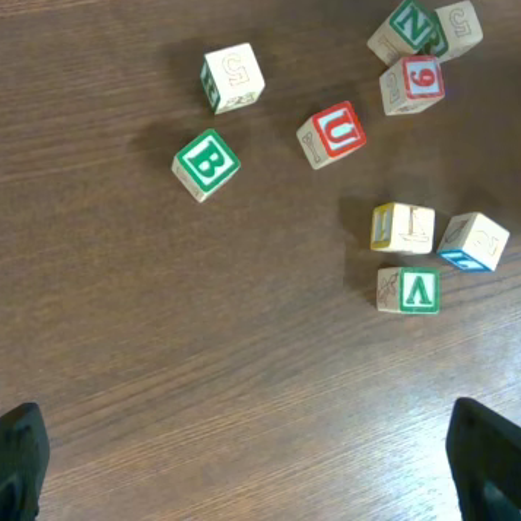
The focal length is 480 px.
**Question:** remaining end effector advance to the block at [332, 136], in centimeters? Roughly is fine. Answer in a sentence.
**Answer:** The gripper's remaining advance to be level with the block at [332, 136] is 24 cm.

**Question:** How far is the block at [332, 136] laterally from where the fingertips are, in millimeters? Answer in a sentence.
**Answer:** With respect to the gripper tips, the lateral displacement of the block at [332, 136] is 52 mm to the right.

